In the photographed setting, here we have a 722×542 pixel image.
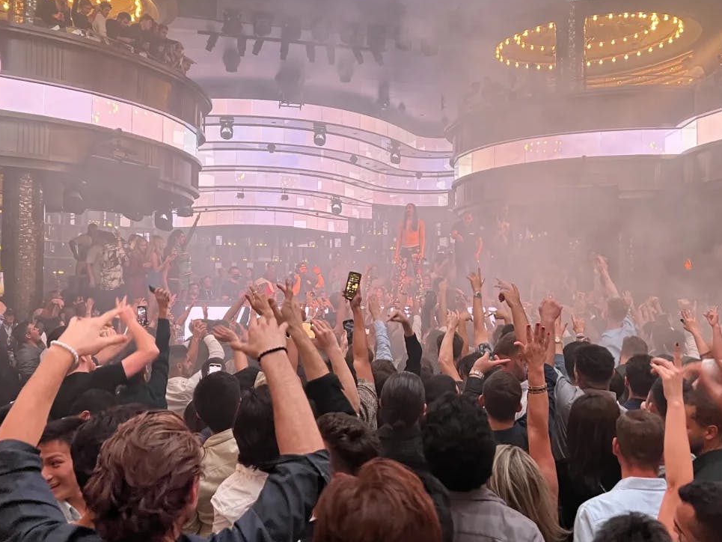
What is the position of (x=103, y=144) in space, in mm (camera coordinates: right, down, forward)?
(-4281, -2113, 10404)

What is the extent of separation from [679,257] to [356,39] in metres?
9.31

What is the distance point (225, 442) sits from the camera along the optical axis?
252cm

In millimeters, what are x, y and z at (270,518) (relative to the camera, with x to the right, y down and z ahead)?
(-204, 558, 1427)

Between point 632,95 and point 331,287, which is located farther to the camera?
point 331,287

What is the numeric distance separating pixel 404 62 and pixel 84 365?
1713 cm

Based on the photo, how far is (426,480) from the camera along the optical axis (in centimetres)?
172

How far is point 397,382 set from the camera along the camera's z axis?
8.70 feet

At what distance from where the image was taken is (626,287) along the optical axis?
13.6 meters

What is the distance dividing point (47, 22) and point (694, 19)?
1438cm

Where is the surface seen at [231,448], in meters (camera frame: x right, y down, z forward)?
(-0.51, 0.70, 2.49)

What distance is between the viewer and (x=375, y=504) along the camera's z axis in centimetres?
111

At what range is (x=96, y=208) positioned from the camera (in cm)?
1221

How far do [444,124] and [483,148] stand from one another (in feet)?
40.1

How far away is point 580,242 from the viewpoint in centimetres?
1457

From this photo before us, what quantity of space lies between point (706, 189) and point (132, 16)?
12868 mm

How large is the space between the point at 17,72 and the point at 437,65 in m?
12.6

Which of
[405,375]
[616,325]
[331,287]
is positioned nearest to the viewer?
[405,375]

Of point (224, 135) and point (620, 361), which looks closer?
point (620, 361)

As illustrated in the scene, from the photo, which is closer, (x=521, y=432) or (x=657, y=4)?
(x=521, y=432)

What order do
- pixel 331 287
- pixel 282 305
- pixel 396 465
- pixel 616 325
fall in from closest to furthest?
pixel 396 465, pixel 282 305, pixel 616 325, pixel 331 287

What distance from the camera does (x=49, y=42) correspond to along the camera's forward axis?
9699 mm

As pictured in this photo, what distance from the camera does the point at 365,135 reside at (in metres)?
28.5
